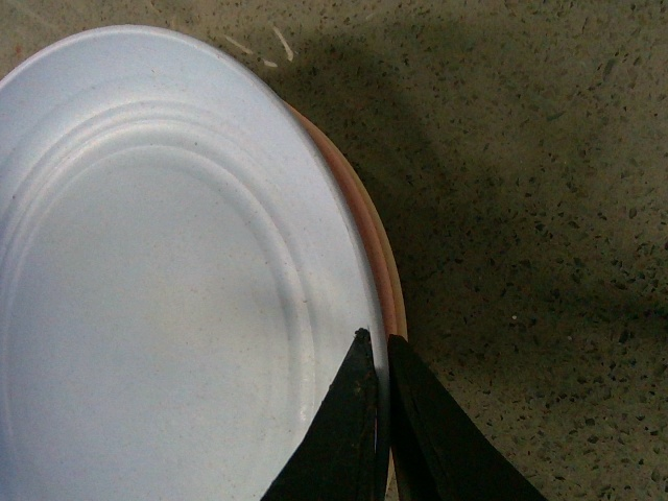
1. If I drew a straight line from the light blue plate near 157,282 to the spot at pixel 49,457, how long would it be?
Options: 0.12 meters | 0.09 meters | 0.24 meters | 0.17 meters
0.09 meters
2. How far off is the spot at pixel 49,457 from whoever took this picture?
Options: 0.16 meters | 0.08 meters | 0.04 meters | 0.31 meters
0.16 meters
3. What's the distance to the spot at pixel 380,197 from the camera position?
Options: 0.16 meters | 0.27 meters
0.16 meters
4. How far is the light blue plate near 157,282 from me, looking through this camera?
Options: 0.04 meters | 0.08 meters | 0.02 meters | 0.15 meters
0.15 meters
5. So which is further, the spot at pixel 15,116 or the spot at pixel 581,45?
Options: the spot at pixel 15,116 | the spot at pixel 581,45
the spot at pixel 15,116
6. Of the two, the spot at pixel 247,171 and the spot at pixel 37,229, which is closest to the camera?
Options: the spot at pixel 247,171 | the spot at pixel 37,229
the spot at pixel 247,171
